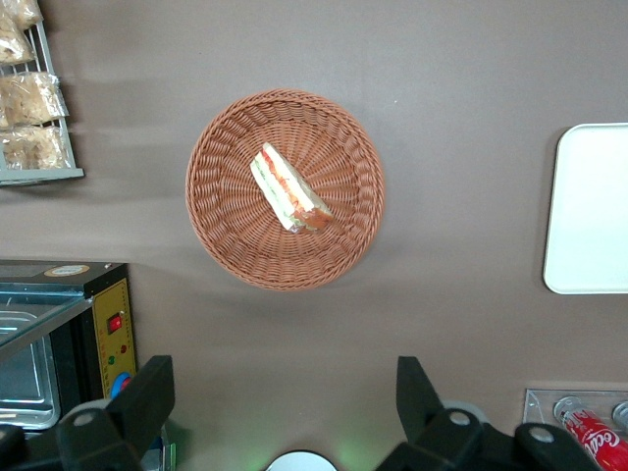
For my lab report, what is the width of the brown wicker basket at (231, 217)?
11.3 inches
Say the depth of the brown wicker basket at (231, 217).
24.1 inches
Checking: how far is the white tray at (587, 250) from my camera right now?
23.7 inches
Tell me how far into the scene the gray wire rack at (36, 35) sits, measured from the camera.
22.6 inches
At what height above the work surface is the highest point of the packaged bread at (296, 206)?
5.0 inches
